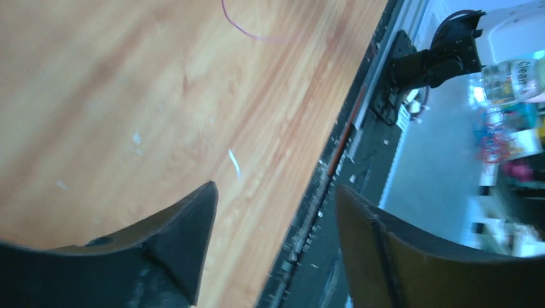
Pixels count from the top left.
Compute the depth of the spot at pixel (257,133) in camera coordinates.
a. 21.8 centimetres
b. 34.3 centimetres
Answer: b
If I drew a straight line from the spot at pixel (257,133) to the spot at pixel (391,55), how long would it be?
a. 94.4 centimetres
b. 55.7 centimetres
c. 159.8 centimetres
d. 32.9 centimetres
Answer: d
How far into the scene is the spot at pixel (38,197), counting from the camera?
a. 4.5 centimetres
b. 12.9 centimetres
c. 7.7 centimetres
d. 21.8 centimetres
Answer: d
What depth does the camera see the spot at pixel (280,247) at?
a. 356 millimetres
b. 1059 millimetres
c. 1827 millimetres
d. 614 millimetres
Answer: a
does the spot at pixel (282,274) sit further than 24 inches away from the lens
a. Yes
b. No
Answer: b
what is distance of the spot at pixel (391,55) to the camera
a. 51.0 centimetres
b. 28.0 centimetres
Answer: a
